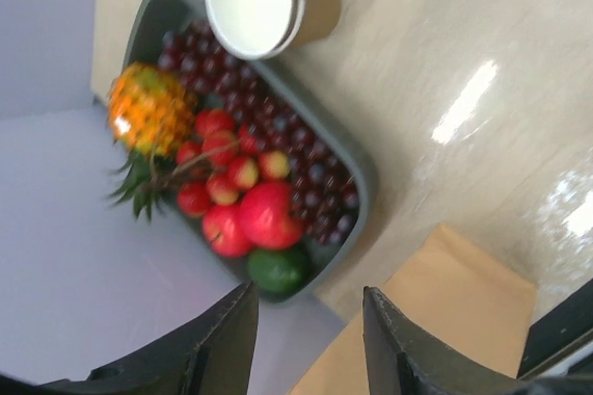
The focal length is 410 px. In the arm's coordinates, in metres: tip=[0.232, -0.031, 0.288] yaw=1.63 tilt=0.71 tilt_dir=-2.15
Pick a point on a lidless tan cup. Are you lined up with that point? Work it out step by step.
Lidless tan cup: pixel (264, 10)
Going straight down, the gripper lands at: (497, 141)
Error right in the image: about -0.168 m
Error up in the image: about 0.100 m
Image right, in the arm's axes = (cos(yaw), sin(yaw)) = (cos(1.63), sin(1.63)) = (-0.059, 0.998)
Image up, in the arm's axes = (-sin(yaw), cos(yaw)) = (-0.998, -0.059)
Move = error right * image right + error up * image up = -0.168 * (-0.059, 0.998) + 0.100 * (-0.998, -0.059) = (-0.090, -0.174) m
New position = tip + move = (0.232, -0.031) + (-0.090, -0.174) = (0.142, -0.205) m
Length of the move = sqrt((-0.090)^2 + (-0.174)^2) = 0.196 m
Lined up (within 0.02 m)? 0.196 >= 0.02, so no
